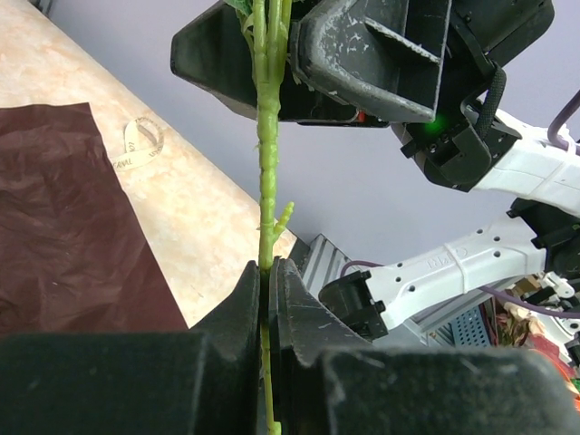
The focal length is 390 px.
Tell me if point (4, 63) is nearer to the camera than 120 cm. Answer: Yes.
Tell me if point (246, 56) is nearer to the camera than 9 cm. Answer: No.
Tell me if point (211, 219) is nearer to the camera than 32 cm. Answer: No.
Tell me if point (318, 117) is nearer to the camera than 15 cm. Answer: No.
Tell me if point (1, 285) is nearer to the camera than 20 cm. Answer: No.
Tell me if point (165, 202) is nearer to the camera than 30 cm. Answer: No.
